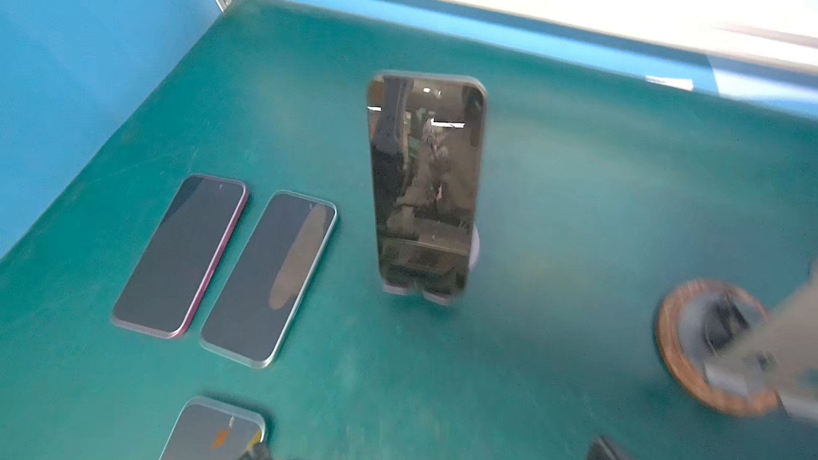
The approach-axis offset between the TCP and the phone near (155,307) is 0.19 m.
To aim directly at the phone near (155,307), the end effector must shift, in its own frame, down.
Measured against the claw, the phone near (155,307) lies left.
